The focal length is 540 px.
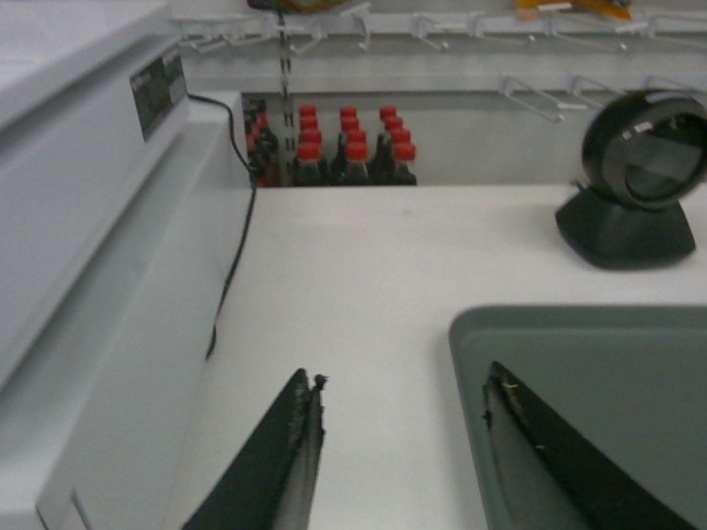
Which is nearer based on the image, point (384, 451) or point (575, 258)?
point (384, 451)

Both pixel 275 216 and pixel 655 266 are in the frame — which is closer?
pixel 655 266

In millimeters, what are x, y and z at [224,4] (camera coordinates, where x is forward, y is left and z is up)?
(927, 225, 454)

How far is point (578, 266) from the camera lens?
0.458 m

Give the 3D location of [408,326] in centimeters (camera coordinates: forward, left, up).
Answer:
(38.8, -3.9, -4.4)

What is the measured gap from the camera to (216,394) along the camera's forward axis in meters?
0.327

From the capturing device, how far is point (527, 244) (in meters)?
0.487

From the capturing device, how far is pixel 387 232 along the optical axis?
0.507m

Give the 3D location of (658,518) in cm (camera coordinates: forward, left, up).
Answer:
(6.5, -3.7, -3.1)

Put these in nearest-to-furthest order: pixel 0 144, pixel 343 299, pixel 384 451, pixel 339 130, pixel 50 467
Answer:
1. pixel 50 467
2. pixel 0 144
3. pixel 384 451
4. pixel 343 299
5. pixel 339 130

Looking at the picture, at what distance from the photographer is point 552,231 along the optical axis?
0.509 metres

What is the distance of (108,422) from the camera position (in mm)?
187

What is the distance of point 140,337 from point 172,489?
91 millimetres

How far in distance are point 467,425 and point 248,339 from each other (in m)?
0.159

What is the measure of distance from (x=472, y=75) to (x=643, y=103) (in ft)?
2.146

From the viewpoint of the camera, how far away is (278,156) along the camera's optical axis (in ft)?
3.359

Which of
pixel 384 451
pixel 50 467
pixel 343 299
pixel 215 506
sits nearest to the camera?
pixel 215 506

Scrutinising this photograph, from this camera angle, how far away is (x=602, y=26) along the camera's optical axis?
94.6cm

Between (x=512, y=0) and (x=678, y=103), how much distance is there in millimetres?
650

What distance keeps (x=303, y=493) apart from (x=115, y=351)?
0.136 meters

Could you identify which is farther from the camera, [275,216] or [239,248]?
[275,216]

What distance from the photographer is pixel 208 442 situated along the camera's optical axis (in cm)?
29.4

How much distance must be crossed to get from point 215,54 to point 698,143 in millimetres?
831
